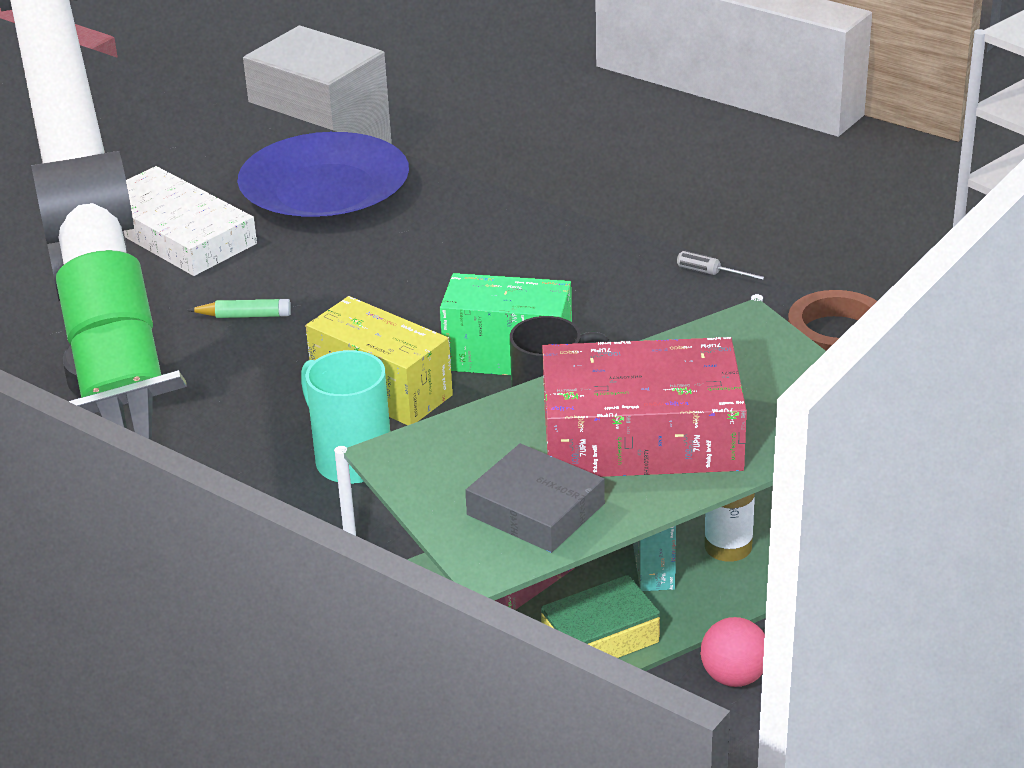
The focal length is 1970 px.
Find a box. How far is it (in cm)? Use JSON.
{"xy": [645, 406], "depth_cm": 159.3}
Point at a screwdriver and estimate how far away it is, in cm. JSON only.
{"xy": [706, 264], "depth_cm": 213.7}
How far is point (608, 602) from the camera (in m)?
1.66
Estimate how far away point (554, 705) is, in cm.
124.2
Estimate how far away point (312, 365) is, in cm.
185.3
